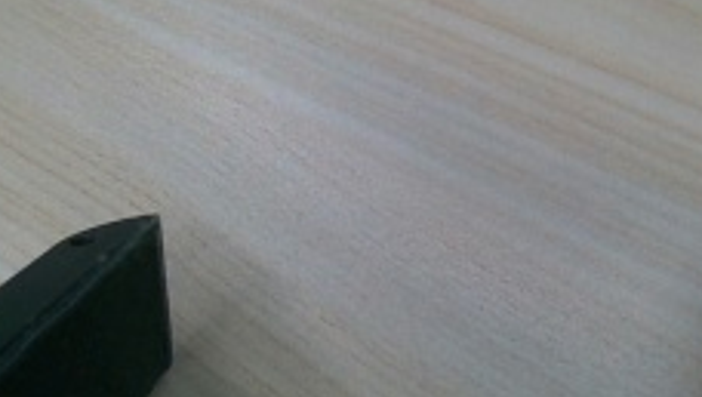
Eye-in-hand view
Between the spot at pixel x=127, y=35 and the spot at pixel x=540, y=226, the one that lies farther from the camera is the spot at pixel x=127, y=35.
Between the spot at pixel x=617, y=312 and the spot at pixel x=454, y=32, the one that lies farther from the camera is the spot at pixel x=454, y=32.
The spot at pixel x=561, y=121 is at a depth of 0.12 m.
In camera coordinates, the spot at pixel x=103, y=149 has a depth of 0.12 m.
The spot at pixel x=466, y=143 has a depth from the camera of 0.12 m.
